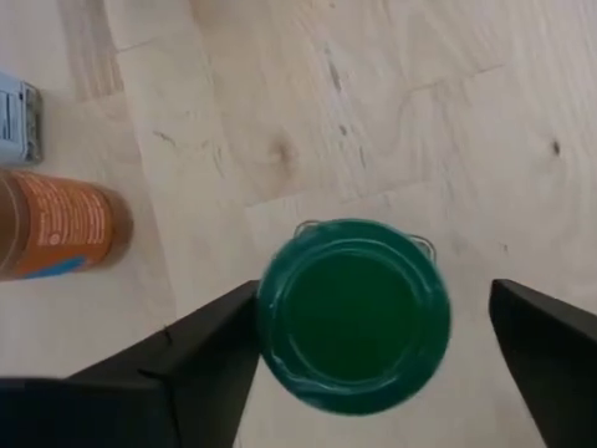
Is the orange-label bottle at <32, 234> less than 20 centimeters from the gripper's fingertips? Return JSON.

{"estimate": true}

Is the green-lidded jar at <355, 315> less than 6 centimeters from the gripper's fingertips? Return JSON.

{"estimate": true}

